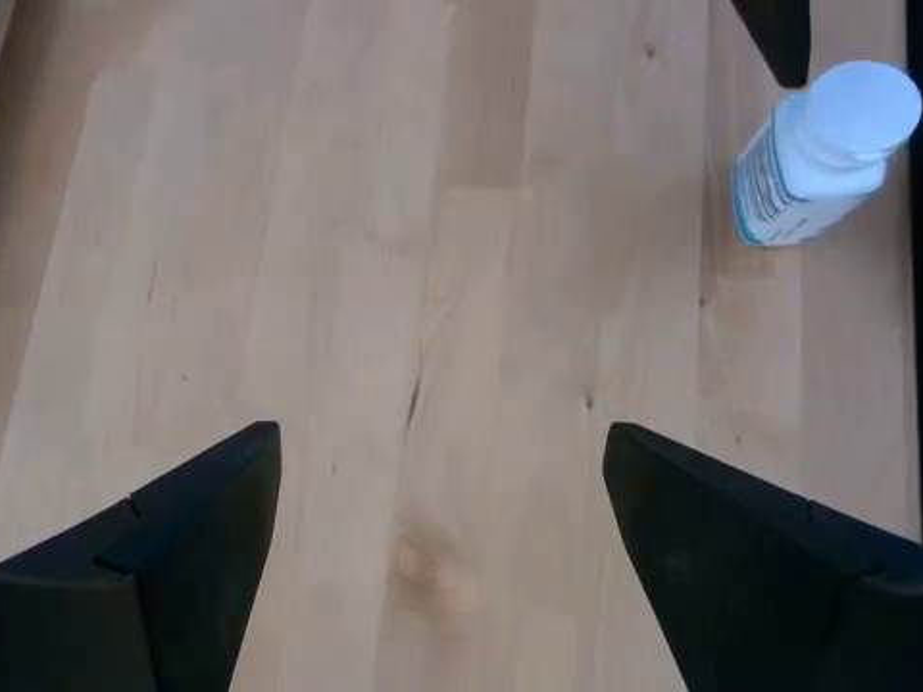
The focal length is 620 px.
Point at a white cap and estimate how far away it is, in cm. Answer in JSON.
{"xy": [864, 98], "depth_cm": 23.4}
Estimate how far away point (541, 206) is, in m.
0.335
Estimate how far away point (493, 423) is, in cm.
31.6
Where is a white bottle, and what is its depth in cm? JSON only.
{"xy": [812, 162], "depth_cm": 24.6}
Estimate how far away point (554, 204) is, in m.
0.334
